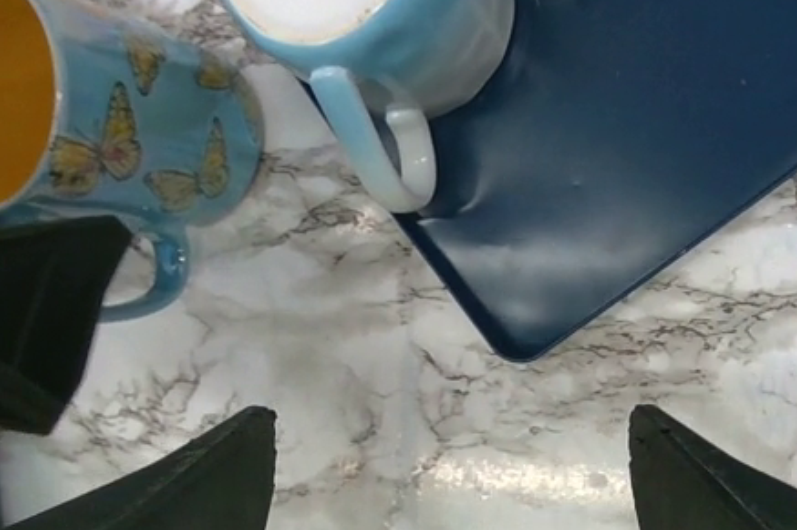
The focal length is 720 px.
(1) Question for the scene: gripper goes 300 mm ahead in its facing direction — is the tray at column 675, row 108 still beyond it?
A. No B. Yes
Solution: A
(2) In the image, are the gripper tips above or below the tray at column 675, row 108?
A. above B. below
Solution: B
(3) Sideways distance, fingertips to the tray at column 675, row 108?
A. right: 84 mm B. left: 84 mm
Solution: A
